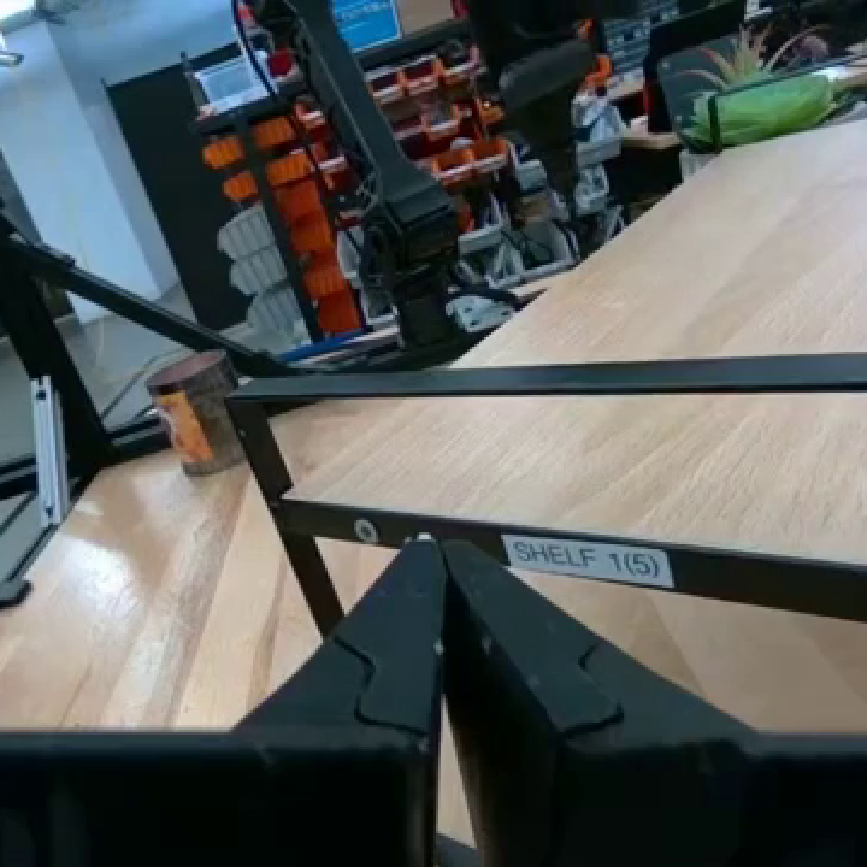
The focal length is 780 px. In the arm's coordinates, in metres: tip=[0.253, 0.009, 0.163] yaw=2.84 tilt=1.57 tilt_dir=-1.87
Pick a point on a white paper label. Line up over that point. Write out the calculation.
White paper label: at (588, 562)
Spot straight below the gripper: (498, 754)
Error right in the image ≈ 0.027 m
Error up in the image ≈ 0.048 m
Image right, in the arm's axes = (cos(yaw), sin(yaw)) = (cos(2.84), sin(2.84)) = (-0.955, 0.297)
Image up, in the arm's axes = (-sin(yaw), cos(yaw)) = (-0.297, -0.955)
Move = error right * image right + error up * image up = 0.027 * (-0.955, 0.297) + 0.048 * (-0.297, -0.955) = (-0.040, -0.038) m
New position = tip + move = (0.253, 0.009) + (-0.040, -0.038) = (0.213, -0.029) m
Distance to move = sqrt((-0.040)^2 + (-0.038)^2) = 0.055 m
Lined up already (within 0.02 m)? 0.055 >= 0.02, so no
